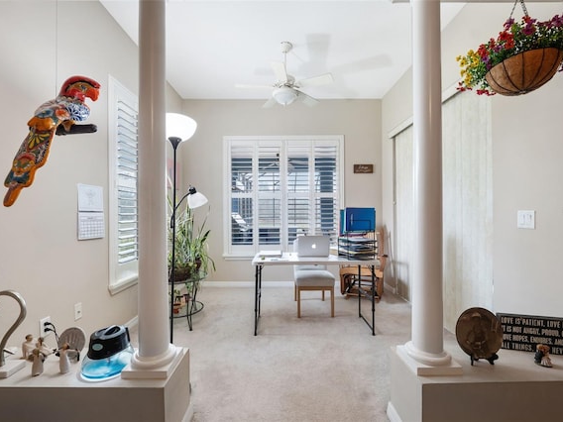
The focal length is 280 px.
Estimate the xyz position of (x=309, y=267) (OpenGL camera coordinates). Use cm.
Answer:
(41, -83, -409)

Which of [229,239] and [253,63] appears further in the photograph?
[229,239]

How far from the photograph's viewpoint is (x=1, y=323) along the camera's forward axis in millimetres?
1576

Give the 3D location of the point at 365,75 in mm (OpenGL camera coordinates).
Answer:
(1103, 1785, -3681)

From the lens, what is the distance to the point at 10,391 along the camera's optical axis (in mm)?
1307

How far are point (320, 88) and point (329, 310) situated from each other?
9.93 ft

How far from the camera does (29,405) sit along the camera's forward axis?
1.31 meters

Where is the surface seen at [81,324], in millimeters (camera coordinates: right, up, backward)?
(-1568, -890, -2184)

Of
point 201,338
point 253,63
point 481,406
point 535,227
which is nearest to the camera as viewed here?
point 481,406

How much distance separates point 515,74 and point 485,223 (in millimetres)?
1278

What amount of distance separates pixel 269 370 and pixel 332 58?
3.28m

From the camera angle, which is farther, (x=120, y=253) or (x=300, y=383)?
(x=120, y=253)

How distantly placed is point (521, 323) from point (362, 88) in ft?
11.4

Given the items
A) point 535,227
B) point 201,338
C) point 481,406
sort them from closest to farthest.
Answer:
point 481,406
point 535,227
point 201,338

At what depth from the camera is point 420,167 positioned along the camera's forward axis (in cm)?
151

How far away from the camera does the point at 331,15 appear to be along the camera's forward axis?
255 centimetres

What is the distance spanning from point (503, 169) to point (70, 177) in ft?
10.5

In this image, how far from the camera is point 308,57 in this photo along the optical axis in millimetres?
3231

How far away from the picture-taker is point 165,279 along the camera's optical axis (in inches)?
59.4

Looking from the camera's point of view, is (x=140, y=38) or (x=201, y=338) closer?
(x=140, y=38)

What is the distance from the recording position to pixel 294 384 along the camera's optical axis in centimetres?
195

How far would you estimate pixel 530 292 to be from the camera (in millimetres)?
1823

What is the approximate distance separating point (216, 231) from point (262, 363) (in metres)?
2.49
